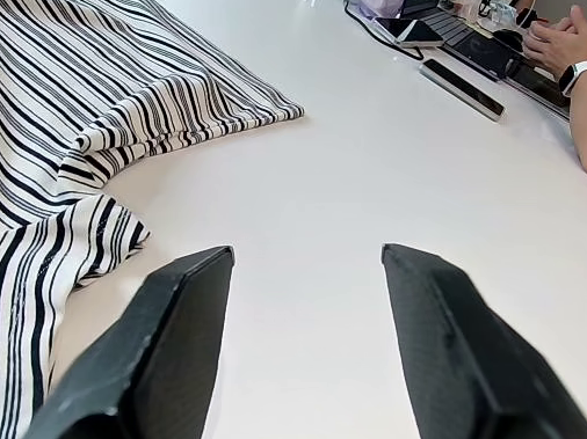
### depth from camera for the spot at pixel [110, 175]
Maybe 22.9 centimetres.

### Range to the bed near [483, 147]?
This image doesn't seem to have a bed in it.

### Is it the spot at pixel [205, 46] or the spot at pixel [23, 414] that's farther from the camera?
That's the spot at pixel [205, 46].

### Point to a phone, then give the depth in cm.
[463, 89], 54.5 centimetres

